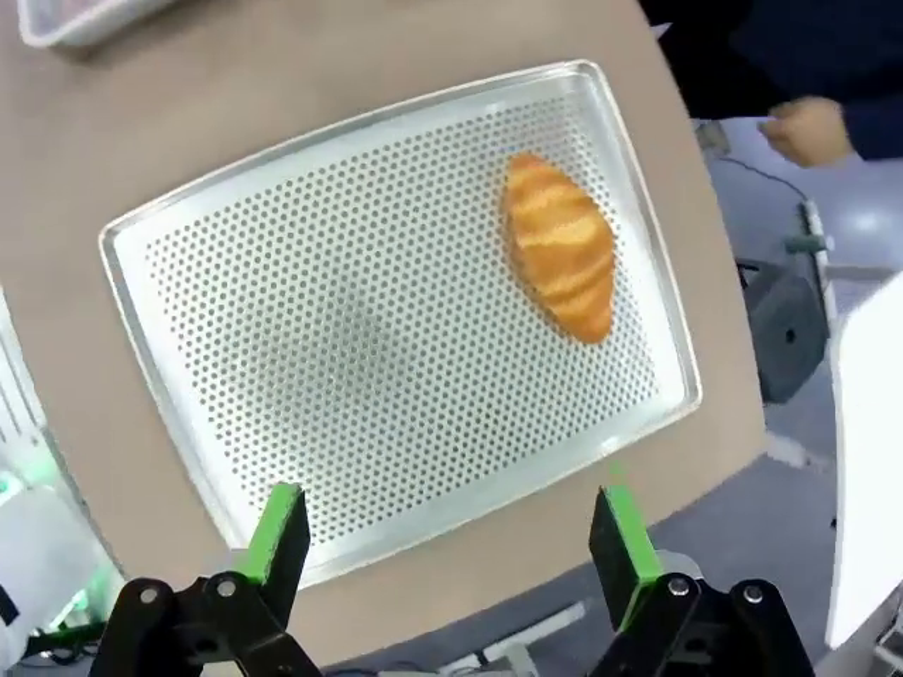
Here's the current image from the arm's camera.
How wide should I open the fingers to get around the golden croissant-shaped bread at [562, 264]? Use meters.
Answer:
It's about 0.070 meters across.
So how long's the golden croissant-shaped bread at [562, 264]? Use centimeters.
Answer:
About 13.3 centimeters, I think.
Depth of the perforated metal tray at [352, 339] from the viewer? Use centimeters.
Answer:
That's 35.6 centimeters.
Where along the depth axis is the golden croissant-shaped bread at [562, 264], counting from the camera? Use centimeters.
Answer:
It's roughly 33.7 centimeters from the lens.
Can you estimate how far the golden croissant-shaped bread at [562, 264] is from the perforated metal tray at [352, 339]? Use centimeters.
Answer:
15.5 centimeters or so.
